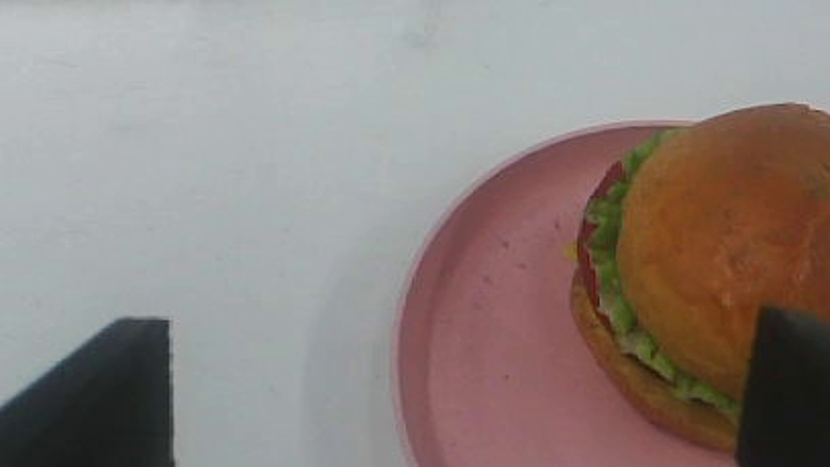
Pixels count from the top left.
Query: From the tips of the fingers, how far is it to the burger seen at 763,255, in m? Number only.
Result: 0.204
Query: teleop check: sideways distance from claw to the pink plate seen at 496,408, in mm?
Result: right: 19
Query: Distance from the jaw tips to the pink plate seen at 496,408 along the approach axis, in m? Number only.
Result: 0.214
